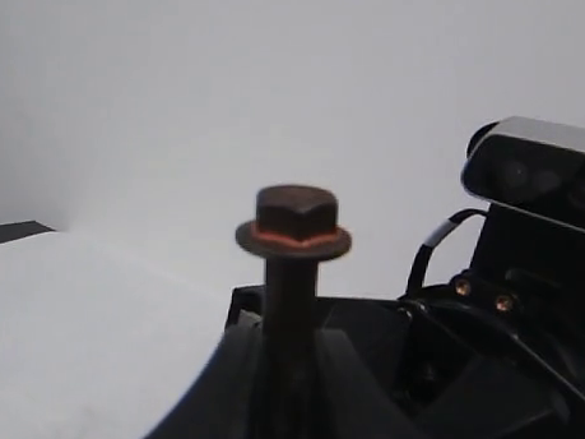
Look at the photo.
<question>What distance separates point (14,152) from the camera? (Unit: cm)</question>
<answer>About 85.2 centimetres.</answer>
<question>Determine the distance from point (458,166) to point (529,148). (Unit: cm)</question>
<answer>About 51.9 centimetres.</answer>
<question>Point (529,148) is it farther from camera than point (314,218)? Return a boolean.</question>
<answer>True</answer>
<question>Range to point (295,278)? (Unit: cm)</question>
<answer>About 10.5 centimetres.</answer>
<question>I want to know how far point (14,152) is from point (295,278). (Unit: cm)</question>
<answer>About 84.4 centimetres.</answer>
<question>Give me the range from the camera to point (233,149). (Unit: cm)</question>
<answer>About 76.7 centimetres.</answer>
